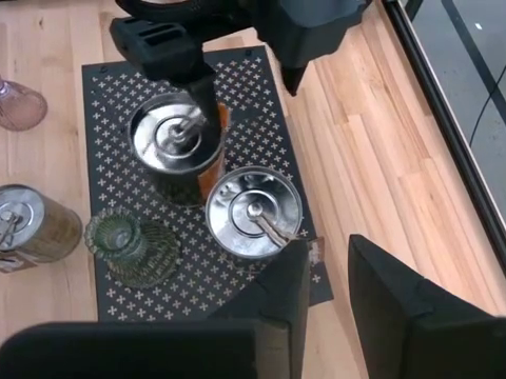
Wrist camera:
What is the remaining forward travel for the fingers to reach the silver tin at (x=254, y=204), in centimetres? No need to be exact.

16 centimetres

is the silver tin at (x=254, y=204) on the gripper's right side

nope

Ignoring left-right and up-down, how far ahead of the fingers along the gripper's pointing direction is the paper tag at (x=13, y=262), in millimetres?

240 millimetres

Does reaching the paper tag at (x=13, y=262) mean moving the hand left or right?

left

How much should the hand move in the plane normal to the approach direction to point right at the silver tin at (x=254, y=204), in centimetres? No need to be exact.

left: 4 centimetres and down: 5 centimetres

